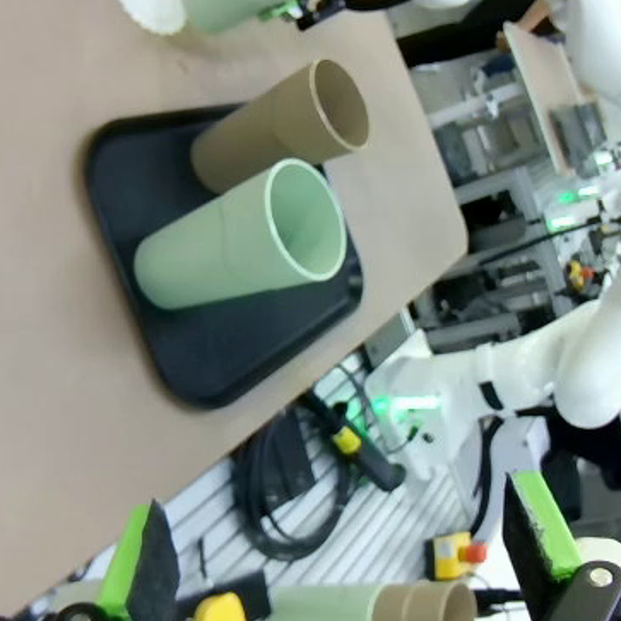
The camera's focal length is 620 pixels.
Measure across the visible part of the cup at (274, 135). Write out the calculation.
Physical size: about 16.8 cm
Endpoints: (197, 174), (357, 94)
Apparent size = sqrt((357 - 197)^2 + (174 - 94)^2) = 179 px
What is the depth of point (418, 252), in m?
0.909
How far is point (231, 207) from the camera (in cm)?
42.0
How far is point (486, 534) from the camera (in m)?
1.098
